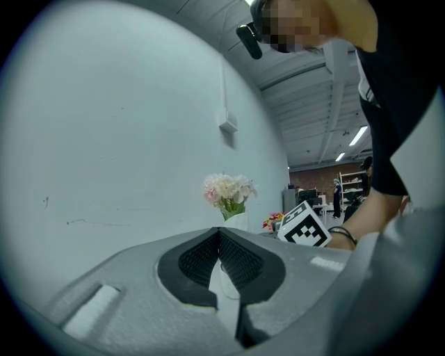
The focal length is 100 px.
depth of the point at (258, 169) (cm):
67.9
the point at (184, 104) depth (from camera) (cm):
31.8
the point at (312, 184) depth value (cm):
299.8
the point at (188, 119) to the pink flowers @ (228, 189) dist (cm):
28.9
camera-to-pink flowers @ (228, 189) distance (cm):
18.7
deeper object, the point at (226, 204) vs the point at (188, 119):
point at (188, 119)
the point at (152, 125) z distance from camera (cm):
23.6
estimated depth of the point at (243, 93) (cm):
76.0
